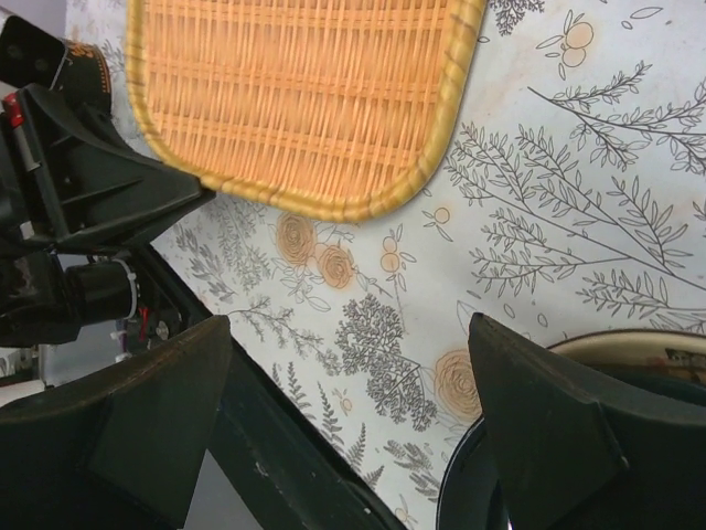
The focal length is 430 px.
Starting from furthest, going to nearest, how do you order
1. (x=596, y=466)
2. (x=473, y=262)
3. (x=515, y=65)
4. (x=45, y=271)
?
(x=45, y=271) > (x=473, y=262) > (x=515, y=65) > (x=596, y=466)

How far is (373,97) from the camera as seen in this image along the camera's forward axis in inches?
9.01

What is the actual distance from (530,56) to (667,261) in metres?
0.100

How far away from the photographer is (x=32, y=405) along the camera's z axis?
7.3 centimetres

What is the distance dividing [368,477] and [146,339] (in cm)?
30.5

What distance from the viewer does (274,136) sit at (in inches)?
10.60

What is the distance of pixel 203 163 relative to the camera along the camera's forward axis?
29.5cm

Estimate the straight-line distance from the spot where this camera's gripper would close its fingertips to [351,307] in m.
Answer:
0.120

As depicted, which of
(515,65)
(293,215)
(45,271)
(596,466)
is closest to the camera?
(596,466)

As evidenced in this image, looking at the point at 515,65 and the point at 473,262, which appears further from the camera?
the point at 473,262

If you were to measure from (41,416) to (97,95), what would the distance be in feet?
1.591

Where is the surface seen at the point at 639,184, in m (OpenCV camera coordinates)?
(0.109, -0.032, 0.163)

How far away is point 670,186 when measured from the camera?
157 millimetres

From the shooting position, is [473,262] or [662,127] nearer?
[662,127]

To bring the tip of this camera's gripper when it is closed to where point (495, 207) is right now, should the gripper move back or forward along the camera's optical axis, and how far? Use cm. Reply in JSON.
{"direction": "forward", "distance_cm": 5.2}

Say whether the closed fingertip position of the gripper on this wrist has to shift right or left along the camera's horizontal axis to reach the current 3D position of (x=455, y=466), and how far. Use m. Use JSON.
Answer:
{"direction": "right", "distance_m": 0.045}

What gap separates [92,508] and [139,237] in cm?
24.0

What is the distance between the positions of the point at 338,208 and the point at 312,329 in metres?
0.091

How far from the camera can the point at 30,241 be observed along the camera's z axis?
0.787 ft

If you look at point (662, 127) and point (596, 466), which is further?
point (662, 127)

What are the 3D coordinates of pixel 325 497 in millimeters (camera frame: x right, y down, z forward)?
(-20, 164, 311)

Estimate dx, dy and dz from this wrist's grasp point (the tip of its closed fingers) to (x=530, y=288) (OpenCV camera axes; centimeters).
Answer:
(8.1, -1.1, 4.7)

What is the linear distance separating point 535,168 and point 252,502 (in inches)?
13.91

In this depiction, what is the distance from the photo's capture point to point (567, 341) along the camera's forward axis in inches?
6.65

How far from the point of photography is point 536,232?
190 millimetres

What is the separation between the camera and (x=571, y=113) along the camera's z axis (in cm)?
17.5

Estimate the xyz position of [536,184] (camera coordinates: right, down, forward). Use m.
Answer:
(0.080, -0.037, 0.188)
